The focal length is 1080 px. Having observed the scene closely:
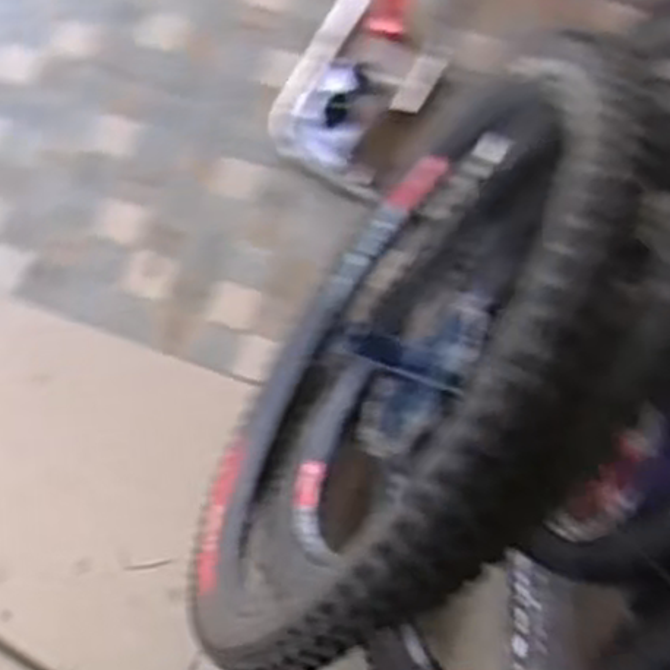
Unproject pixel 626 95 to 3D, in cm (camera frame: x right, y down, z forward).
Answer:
(22.9, -19.0, 92.5)

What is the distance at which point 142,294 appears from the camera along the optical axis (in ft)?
5.092

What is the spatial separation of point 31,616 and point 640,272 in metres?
0.915

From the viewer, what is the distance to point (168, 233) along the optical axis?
156.4 cm

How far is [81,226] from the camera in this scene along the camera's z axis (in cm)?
160.1

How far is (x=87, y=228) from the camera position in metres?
1.595

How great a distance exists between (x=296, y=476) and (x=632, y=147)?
2.040 feet

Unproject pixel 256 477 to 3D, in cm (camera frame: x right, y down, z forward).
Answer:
(-10.2, 18.4, 137.8)

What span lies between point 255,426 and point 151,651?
32.6 centimetres

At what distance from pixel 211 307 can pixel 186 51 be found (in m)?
0.441

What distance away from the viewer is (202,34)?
1.748m

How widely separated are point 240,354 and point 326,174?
313mm

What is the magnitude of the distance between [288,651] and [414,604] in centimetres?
12.4

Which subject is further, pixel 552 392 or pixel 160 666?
pixel 160 666

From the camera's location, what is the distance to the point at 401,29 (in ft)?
5.677

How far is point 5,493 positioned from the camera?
1.415m

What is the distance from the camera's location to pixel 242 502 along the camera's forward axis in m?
1.349

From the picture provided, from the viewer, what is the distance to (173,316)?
1546 mm

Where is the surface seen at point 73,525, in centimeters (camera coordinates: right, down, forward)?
(-35.1, 25.7, 141.0)
